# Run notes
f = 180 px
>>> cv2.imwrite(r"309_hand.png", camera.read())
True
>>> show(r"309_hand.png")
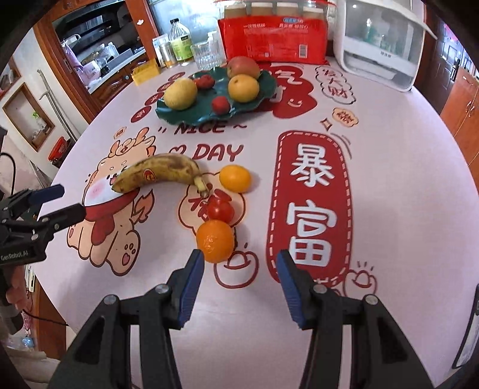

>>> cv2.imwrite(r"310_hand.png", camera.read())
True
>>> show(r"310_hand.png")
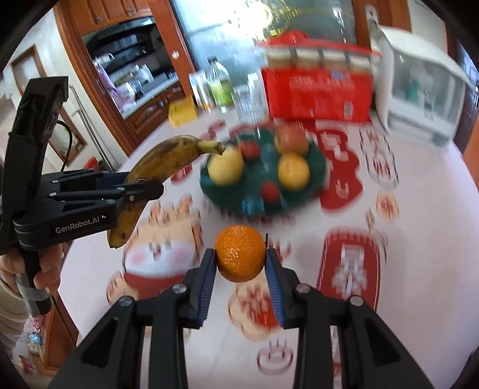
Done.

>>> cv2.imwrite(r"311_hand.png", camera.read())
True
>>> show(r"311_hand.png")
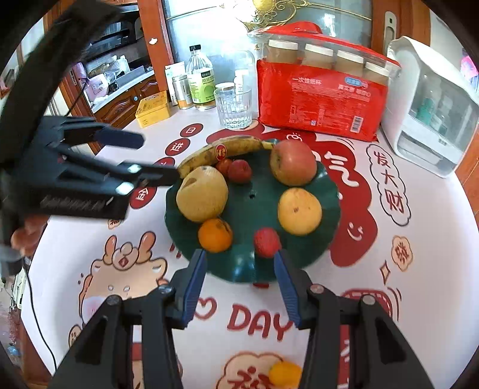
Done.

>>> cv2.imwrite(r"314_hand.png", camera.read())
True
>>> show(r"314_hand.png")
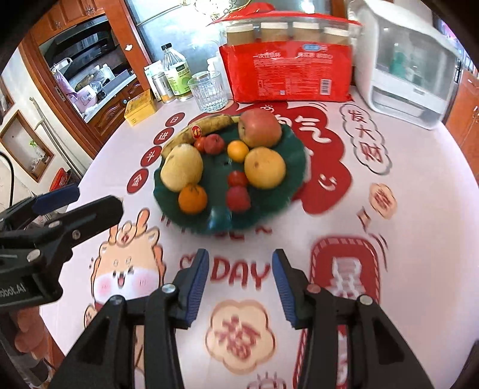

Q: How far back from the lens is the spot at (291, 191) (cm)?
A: 21.8 centimeters
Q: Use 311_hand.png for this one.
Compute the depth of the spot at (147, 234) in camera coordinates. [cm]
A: 24.4 centimeters
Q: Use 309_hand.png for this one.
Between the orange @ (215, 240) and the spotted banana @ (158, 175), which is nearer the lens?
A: the orange
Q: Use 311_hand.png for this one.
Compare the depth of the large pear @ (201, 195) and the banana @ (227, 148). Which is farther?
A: the banana
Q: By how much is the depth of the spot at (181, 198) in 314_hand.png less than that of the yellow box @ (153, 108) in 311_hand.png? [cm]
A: 19.3 centimeters
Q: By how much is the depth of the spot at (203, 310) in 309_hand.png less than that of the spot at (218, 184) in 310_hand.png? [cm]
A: 17.3 centimeters
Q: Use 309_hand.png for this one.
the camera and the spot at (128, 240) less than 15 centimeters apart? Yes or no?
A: no
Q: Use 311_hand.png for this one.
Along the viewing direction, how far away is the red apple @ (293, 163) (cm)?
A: 22.8 centimeters
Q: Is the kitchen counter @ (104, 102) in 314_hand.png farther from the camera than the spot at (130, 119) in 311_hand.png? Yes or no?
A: no
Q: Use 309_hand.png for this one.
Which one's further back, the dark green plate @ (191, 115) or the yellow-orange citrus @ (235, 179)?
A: the dark green plate
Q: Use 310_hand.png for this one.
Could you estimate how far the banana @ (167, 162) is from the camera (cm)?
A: 16.3 centimeters
